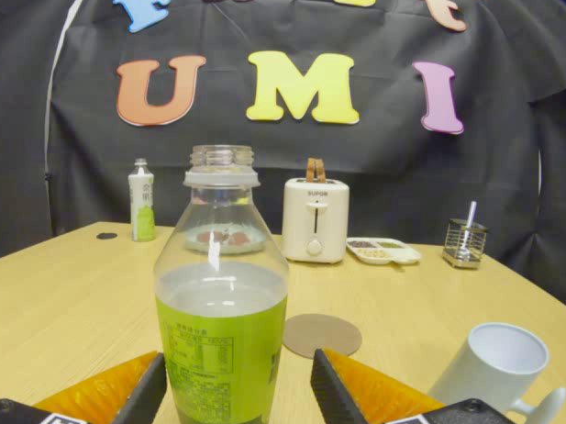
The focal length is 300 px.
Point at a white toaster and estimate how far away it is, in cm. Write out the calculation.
Pixel: (316, 219)
Opposite edges: (282, 216), (346, 220)
Size in pixels = √((346 − 282)² + (220 − 216)²) = 64 px
Real size ≈ 11.9 cm
Distance from the camera = focal length × real size ÷ size in pixels = 300 × 11.9 ÷ 64 = 55.8 cm
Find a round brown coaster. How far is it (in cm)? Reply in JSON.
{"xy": [323, 334], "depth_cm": 29.2}
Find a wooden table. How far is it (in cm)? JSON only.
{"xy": [35, 317], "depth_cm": 28.5}
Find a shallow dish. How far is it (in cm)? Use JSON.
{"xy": [382, 250], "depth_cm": 58.6}
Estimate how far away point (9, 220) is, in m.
0.725
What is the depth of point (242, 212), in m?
0.126
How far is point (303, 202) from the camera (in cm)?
52.0
